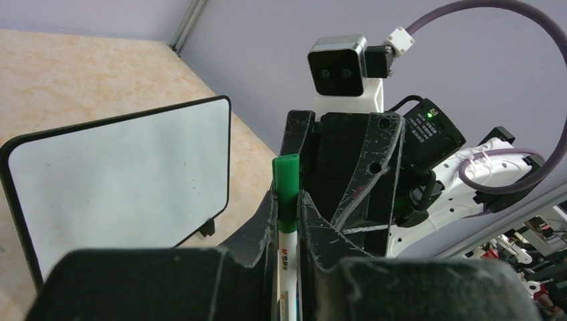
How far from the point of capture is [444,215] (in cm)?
48.1

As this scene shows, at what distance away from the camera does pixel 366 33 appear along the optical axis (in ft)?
2.365

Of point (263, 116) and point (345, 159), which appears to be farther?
point (263, 116)

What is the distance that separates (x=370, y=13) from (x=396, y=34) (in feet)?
1.887

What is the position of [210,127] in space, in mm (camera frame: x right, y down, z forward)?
(-117, -50, 432)

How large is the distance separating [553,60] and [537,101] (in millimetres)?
87

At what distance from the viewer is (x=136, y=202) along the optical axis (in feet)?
1.110

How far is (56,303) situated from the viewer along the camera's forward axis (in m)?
0.031

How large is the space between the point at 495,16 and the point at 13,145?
2.713ft

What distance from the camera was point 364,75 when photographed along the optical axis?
21.7 cm

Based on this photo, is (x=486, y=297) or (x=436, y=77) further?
(x=436, y=77)

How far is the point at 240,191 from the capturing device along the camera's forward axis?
64.2cm

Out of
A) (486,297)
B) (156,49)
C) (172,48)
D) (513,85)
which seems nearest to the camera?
(486,297)

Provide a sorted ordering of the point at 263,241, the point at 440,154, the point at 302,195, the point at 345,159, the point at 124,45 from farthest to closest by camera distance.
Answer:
the point at 124,45 > the point at 440,154 > the point at 345,159 > the point at 302,195 > the point at 263,241

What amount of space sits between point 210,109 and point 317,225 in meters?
0.360

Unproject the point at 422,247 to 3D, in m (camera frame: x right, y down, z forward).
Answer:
(0.400, 0.260, 0.856)

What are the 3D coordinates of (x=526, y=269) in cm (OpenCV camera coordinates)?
(104.6, 47.7, 125.3)

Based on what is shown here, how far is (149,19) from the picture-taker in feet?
2.557

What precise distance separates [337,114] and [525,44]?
0.649 meters

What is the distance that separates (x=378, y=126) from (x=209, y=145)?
307 mm

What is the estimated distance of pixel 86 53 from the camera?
0.619 m

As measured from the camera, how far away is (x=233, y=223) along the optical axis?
1.852 ft

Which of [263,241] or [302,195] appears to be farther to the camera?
[302,195]
